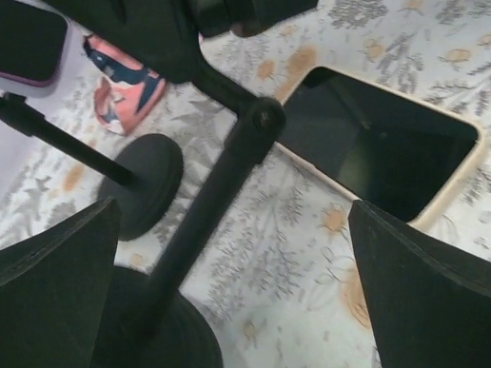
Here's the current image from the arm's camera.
Can you confirm the phone at <393, 148> lies to the right of the end effector? -> Yes.
Report the distance the phone at <393, 148> lies ahead of the fingertips along the gripper's heading. Give it in inches. -> 3.3
